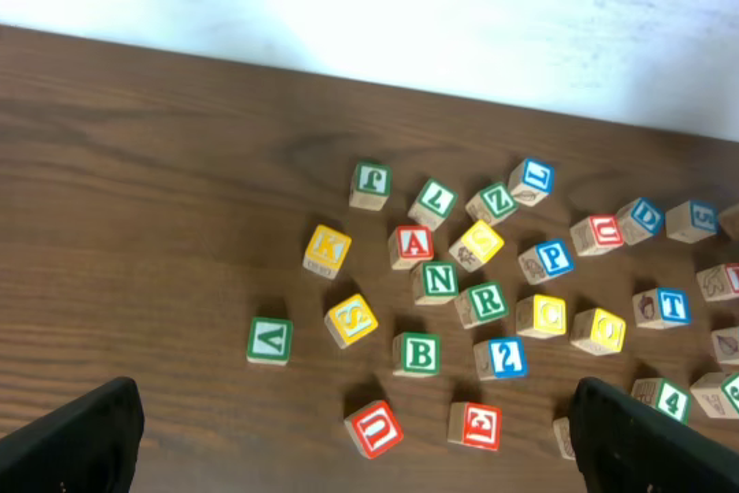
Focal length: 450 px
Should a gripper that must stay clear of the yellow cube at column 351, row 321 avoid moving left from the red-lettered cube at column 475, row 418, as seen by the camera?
Yes
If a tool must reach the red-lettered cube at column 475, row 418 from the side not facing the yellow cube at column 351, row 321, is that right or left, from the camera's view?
Right
